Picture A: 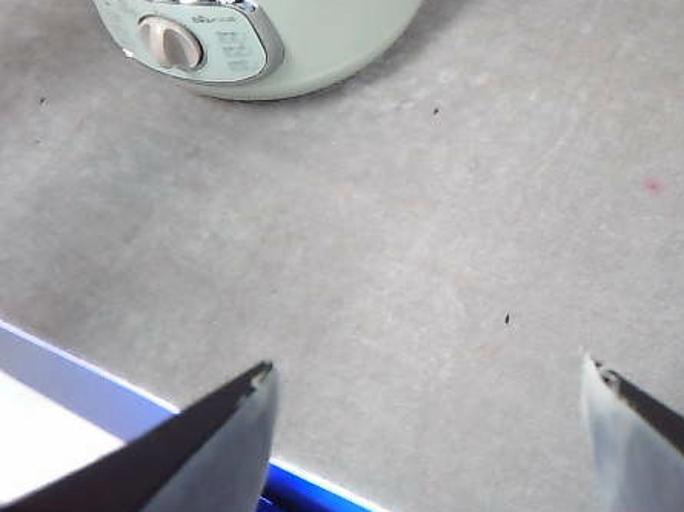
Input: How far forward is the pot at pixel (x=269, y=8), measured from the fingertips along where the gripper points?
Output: about 313 mm
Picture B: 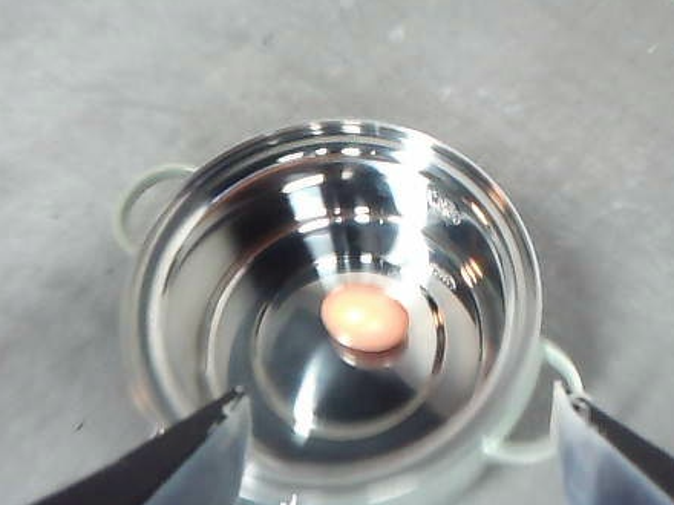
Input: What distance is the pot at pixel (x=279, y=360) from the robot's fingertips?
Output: about 332 mm
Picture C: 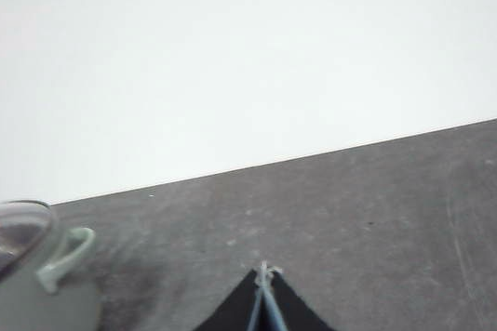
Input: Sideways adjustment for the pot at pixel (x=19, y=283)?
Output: left by 196 mm
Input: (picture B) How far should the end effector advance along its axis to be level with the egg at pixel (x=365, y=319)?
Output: about 278 mm
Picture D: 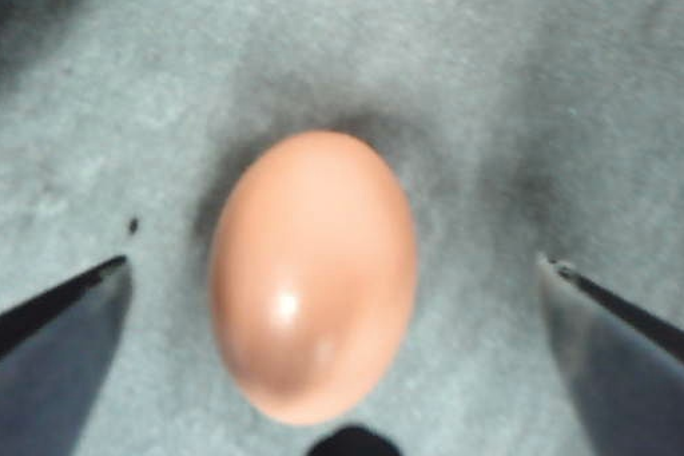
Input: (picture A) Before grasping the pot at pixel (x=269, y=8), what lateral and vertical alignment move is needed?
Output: left by 100 mm / up by 55 mm
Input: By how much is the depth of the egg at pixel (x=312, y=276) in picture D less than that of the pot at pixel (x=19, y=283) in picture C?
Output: 223 mm
